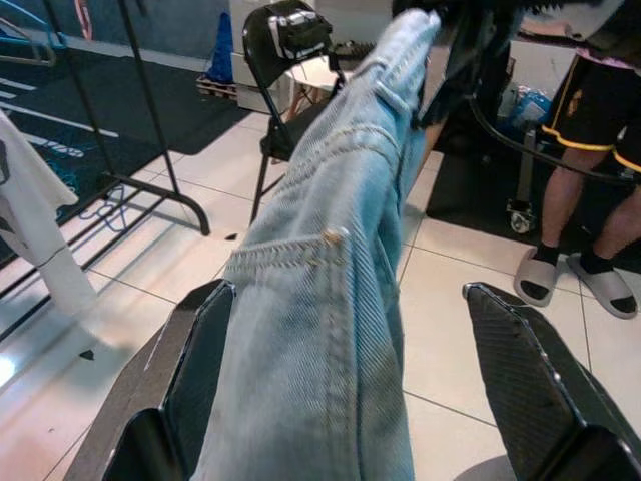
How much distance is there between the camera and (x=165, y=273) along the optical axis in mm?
1230

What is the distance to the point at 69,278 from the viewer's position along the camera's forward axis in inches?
34.44

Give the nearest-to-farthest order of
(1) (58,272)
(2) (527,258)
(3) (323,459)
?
(3) (323,459)
(1) (58,272)
(2) (527,258)

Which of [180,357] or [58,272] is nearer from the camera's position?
[180,357]

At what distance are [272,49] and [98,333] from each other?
0.908m

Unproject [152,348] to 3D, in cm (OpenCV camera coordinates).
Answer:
(-3.4, 2.2, 7.9)

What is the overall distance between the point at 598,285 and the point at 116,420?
1547 millimetres

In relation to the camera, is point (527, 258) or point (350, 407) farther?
point (527, 258)

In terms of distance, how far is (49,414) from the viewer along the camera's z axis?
0.930 meters

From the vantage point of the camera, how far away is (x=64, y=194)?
2.725 feet

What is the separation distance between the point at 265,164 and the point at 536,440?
1.208 m

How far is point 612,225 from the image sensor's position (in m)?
1.215

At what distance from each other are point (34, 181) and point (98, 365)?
0.481 meters

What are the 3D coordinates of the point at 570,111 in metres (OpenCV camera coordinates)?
(0.630, -0.321, 1.029)

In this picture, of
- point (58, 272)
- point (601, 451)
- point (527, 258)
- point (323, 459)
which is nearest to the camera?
point (601, 451)

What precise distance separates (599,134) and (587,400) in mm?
1180

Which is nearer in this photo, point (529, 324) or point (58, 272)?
point (529, 324)

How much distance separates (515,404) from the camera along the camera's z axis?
0.082 metres

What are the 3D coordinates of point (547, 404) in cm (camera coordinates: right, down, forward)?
(4.0, 3.0, 7.1)

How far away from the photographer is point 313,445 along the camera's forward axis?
0.109 meters

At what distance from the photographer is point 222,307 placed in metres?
0.097

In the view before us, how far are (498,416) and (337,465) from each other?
1.74 inches

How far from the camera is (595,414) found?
0.212ft
